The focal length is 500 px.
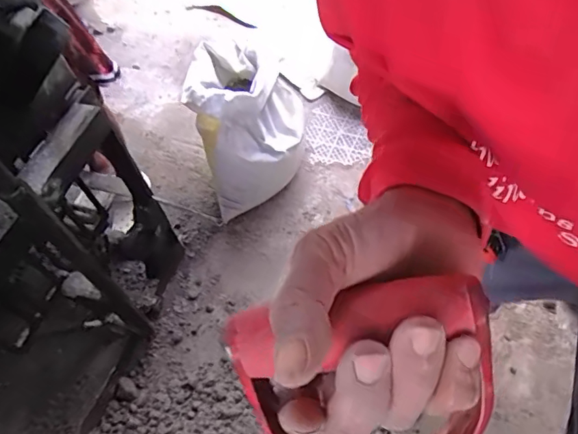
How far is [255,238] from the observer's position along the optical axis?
155.7 centimetres

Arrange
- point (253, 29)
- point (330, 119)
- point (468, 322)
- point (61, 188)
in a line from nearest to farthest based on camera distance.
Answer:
1. point (468, 322)
2. point (61, 188)
3. point (330, 119)
4. point (253, 29)

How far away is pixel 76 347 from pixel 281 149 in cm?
80.7

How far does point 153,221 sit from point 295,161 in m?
0.50

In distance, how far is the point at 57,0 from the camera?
3.713ft

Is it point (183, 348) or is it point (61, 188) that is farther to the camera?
point (183, 348)

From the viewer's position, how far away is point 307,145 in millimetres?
1692

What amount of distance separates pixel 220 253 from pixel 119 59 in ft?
3.71

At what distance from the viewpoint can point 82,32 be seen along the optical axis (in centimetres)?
124.5

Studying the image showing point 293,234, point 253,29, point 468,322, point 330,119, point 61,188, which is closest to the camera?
point 468,322

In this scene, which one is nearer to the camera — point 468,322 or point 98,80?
point 468,322

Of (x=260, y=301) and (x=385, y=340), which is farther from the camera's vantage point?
(x=260, y=301)

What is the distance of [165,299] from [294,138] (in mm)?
582

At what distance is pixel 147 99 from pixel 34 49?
49.67 inches

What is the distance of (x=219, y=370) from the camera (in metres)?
1.30

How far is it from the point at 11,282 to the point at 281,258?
69.1 cm

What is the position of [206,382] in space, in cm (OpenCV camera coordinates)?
(-20.7, 42.2, 128.1)

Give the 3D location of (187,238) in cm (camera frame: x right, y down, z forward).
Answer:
(-30.6, 6.6, 156.1)

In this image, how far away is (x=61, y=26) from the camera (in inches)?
32.63

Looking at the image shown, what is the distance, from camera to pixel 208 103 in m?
1.26

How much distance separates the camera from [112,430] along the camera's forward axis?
1.24 m

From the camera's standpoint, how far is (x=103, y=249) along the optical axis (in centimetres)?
135.2

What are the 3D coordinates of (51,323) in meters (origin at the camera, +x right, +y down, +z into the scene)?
(-0.535, 0.241, 1.177)
